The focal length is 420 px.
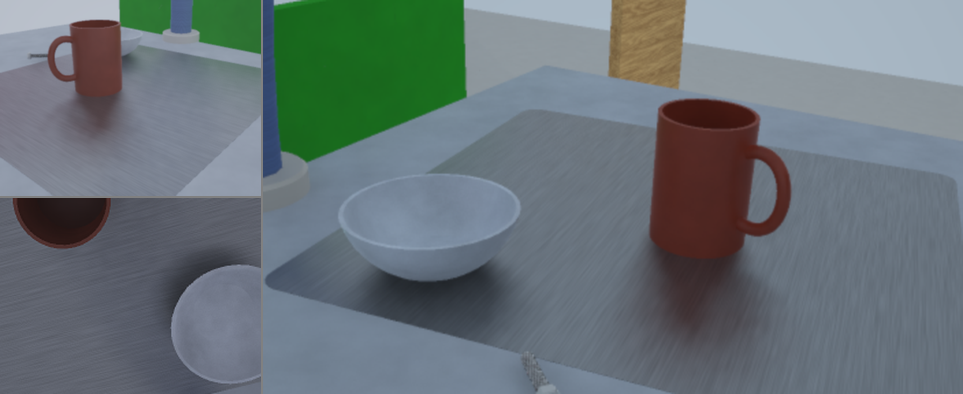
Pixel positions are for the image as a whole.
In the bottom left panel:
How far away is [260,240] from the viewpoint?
0.429 m

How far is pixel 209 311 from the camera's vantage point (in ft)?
1.453

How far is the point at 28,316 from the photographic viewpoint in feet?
1.430

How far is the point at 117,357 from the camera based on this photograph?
45.6 cm

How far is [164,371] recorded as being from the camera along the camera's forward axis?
0.464m

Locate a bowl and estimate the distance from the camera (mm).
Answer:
[234, 324], 449 mm
